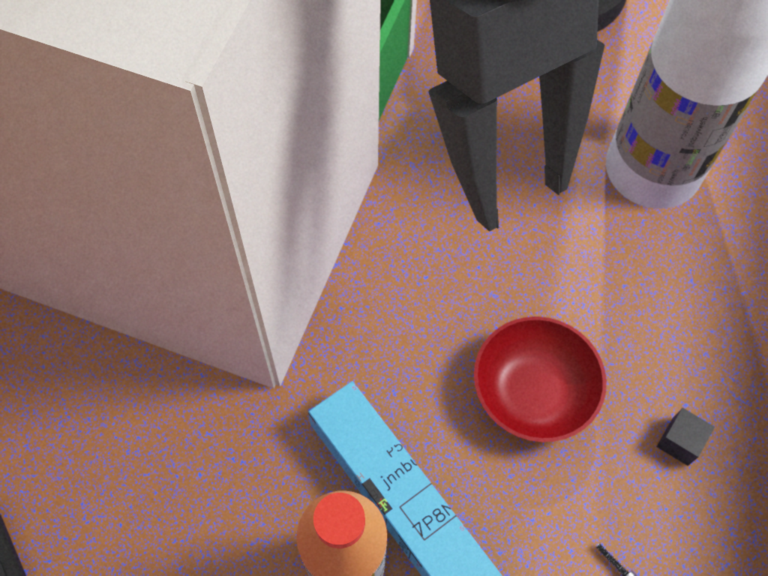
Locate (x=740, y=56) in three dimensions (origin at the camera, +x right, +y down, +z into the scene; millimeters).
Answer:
(247, -160, 658)

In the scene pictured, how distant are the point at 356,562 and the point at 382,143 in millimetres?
422

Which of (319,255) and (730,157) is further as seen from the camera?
(730,157)

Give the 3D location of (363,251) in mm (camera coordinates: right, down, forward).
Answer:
(-18, -32, 828)

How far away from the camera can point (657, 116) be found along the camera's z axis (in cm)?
74.8

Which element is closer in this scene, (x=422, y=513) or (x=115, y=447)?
(x=422, y=513)

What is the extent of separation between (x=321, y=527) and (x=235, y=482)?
208 mm

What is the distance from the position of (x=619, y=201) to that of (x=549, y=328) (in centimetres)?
15.6

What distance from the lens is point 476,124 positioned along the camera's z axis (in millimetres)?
518

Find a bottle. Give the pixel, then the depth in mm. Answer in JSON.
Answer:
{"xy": [342, 536], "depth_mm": 548}

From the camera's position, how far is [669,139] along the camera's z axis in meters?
0.760

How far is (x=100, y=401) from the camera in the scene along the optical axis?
76.8cm

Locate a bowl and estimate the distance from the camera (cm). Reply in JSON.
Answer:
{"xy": [540, 379], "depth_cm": 77.6}

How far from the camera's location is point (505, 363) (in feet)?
2.557

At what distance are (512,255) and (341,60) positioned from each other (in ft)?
0.906

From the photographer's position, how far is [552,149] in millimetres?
590

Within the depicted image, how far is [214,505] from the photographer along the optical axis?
2.407 feet

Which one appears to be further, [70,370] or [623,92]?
[623,92]

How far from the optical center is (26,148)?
53.1 cm
